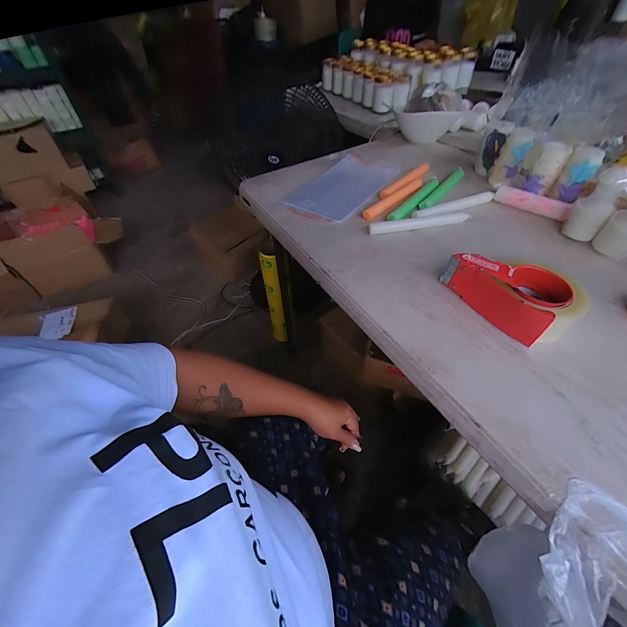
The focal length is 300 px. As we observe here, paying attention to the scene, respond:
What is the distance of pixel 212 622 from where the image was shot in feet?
0.512

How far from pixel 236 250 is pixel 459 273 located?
1321 millimetres

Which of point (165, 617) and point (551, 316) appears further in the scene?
point (551, 316)

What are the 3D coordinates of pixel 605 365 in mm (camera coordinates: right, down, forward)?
(378, 68, 388)

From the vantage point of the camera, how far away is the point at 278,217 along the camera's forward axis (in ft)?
2.148

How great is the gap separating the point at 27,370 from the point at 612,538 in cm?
48.5

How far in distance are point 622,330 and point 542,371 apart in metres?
0.163

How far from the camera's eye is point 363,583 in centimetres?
36.8

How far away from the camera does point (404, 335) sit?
1.411 feet

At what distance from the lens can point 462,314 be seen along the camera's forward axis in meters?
0.450

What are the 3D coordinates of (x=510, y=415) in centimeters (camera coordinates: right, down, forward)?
(22.8, 11.8, 34.6)

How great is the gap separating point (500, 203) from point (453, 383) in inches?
18.80

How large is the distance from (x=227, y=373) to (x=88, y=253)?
1595 mm

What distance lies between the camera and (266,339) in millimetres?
1369

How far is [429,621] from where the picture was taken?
14.63 inches

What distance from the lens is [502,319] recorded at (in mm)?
417

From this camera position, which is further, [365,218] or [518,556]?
[365,218]

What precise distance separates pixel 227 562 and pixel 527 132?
34.35 inches

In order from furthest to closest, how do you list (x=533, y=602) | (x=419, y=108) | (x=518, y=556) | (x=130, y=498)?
(x=419, y=108), (x=518, y=556), (x=533, y=602), (x=130, y=498)

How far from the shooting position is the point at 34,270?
1.454 m

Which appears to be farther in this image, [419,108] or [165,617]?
[419,108]

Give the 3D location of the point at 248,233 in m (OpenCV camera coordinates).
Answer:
(-0.332, -0.411, 1.534)

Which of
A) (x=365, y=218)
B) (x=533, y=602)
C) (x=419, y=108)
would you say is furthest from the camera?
(x=419, y=108)
